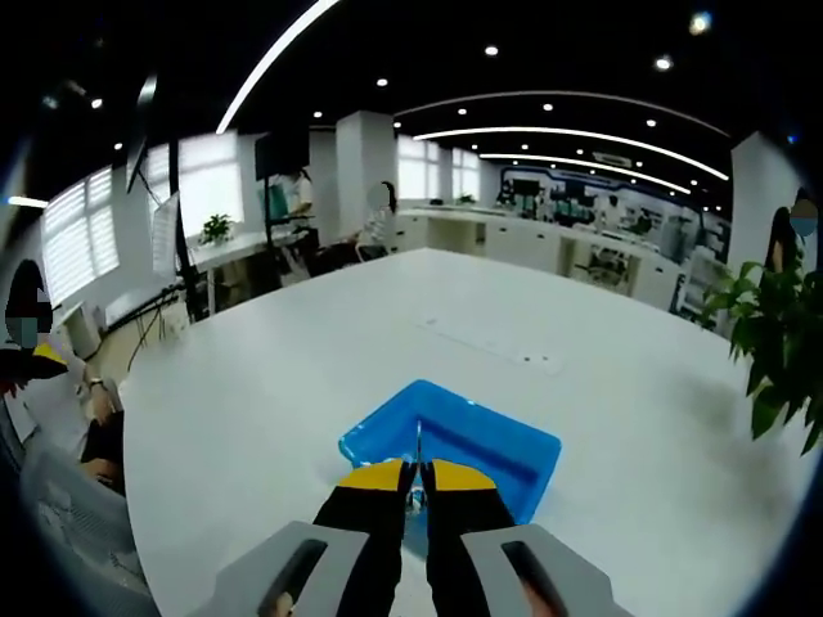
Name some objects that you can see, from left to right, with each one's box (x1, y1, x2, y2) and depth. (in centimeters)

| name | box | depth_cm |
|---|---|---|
| white desk | [192, 229, 293, 315] | 156.2 |
| green potted plant | [199, 215, 231, 244] | 222.0 |
| black monitor | [255, 122, 309, 180] | 132.0 |
| blue plastic tray | [338, 380, 561, 524] | 23.3 |
| white cabinet | [390, 216, 430, 253] | 321.5 |
| white cabinet | [485, 221, 561, 274] | 229.3 |
| black monitor | [513, 179, 540, 195] | 459.0 |
| black monitor | [566, 180, 585, 201] | 405.8 |

